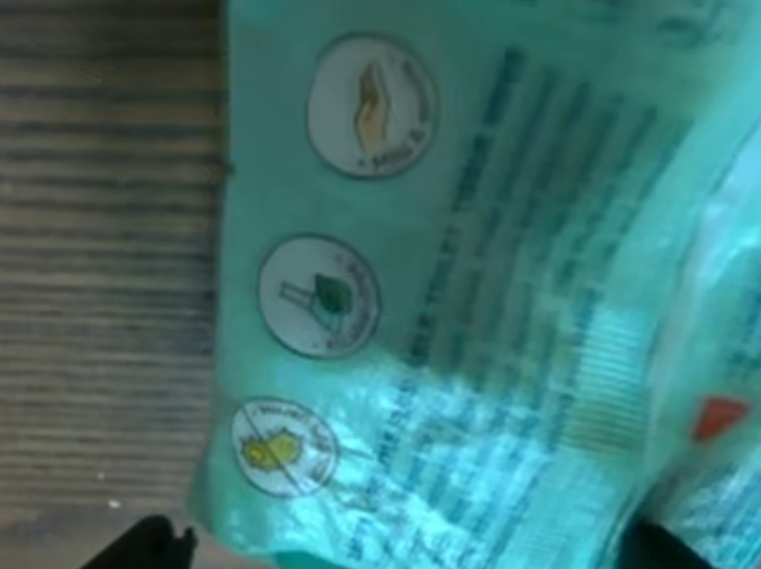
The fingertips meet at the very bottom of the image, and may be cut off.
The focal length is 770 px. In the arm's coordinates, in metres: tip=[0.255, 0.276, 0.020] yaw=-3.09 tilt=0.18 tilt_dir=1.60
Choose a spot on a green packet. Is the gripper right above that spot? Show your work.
Green packet: at (657, 96)
Going straight down, the gripper lands at: (421, 558)
Gap right in the picture: about 0.021 m
Gap up in the picture: about 0.058 m
Picture right, in the arm's axes = (cos(yaw), sin(yaw)) = (cos(-3.09), sin(-3.09)) = (-0.999, -0.052)
Picture up, in the arm's axes = (-sin(yaw), cos(yaw)) = (0.052, -0.999)
Move = gap right * picture right + gap up * picture up = 0.021 * (-0.999, -0.052) + 0.058 * (0.052, -0.999) = (-0.018, -0.059) m
New position = tip + move = (0.255, 0.276) + (-0.018, -0.059) = (0.237, 0.217) m
Distance to move = sqrt((-0.018)^2 + (-0.059)^2) = 0.062 m
Lined up (within 0.02 m)? 0.062 >= 0.02, so no
